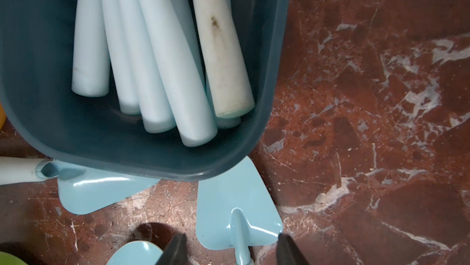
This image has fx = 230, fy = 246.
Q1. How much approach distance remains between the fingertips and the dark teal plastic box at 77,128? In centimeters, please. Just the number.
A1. 7.7

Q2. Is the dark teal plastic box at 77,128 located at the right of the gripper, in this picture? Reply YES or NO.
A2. NO

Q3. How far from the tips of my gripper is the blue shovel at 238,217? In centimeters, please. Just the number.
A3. 10.7

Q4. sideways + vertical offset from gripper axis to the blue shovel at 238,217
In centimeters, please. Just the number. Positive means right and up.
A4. [0.5, -7.5]

